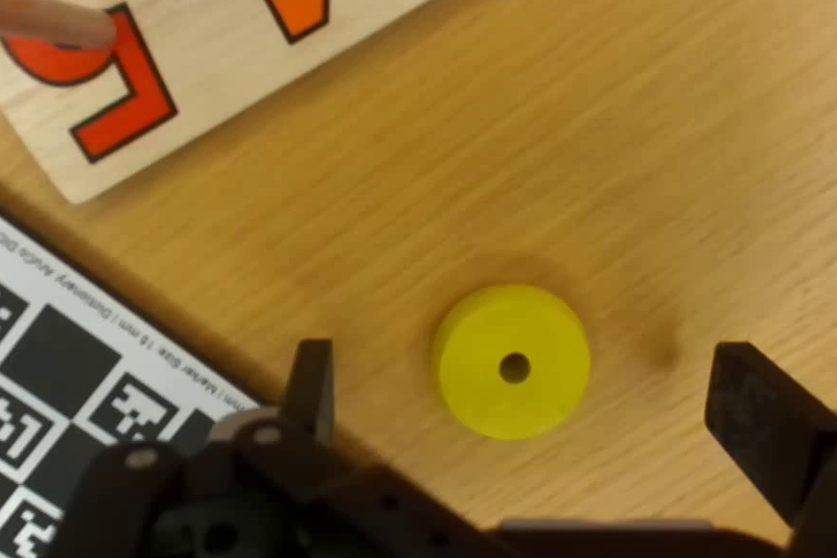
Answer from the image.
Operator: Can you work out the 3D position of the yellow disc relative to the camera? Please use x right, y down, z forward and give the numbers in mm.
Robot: (28, 33, 164)
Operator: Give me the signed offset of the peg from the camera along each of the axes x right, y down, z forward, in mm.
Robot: (-53, -35, 96)
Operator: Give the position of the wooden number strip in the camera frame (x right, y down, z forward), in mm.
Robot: (-36, -44, 136)
